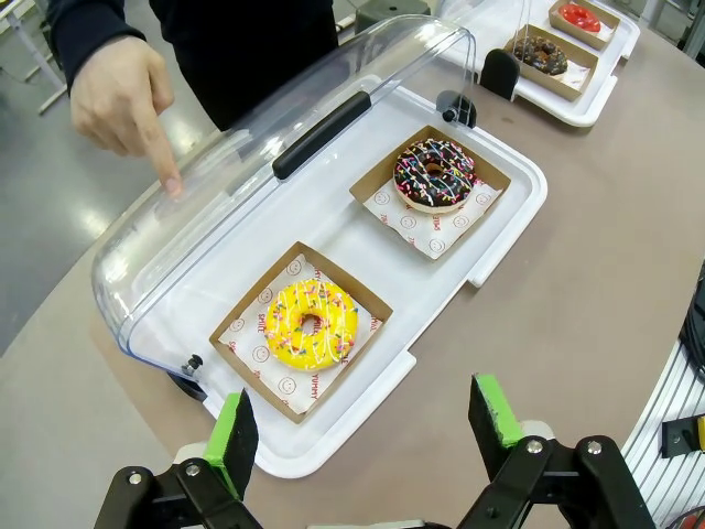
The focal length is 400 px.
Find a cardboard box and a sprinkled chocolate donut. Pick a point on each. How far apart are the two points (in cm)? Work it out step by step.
Cardboard box: at (338, 276), depth ≈ 41.4 cm
Sprinkled chocolate donut: at (434, 173), depth ≈ 43.8 cm
Gap in the image plane ≈ 15.8 cm
Depth gap = 43.8 − 41.4 = 2.4 cm
Distance = √(gap in the image plane² + depth gap²) = √(15.8² + 2.4²) = 16.0 cm
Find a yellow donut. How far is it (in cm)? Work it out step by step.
Position in the image: (304, 352)
Edges: (266, 325), (356, 325)
Apparent span = 356 − 266 = 90 px
Real span ≈ 8.9 cm
Depth = focal length × real span / apparent span = 400 × 8.9 / 90 = 39.6 cm
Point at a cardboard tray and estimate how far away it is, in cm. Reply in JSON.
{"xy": [574, 52], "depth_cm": 53.4}
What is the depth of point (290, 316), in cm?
38.5
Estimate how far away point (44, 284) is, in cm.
152.7
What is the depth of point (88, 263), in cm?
153.9
